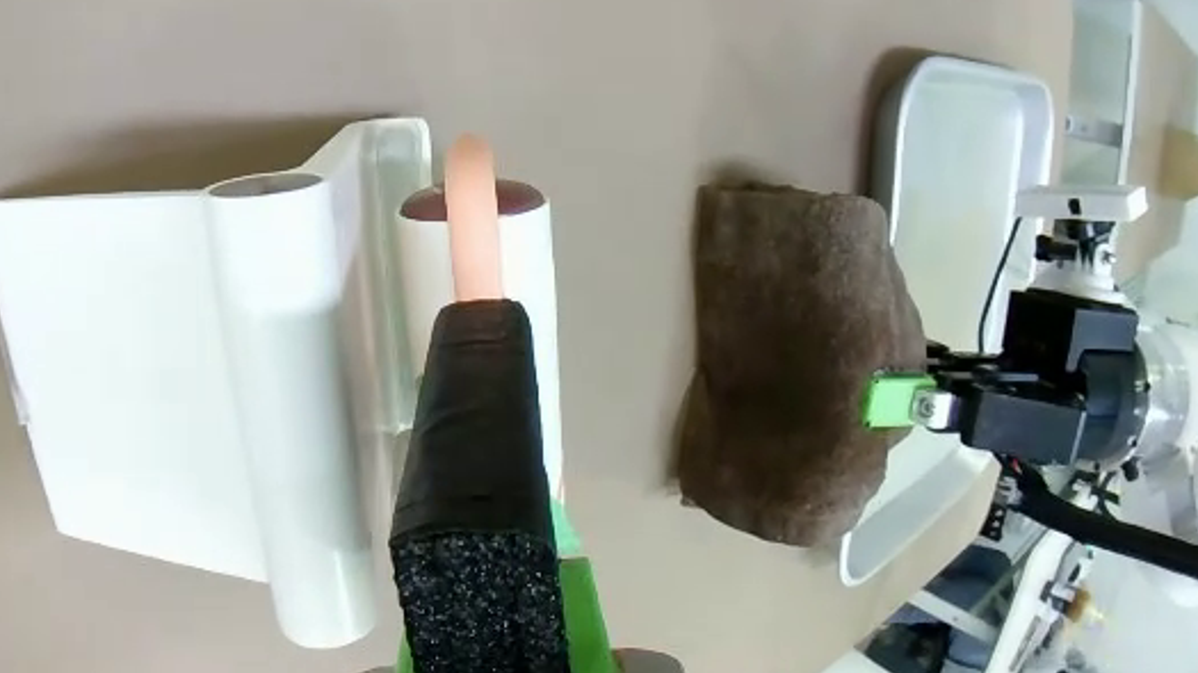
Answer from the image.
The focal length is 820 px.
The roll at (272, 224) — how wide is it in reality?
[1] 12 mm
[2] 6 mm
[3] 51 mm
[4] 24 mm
4
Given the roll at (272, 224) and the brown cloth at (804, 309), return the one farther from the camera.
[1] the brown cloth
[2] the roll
1
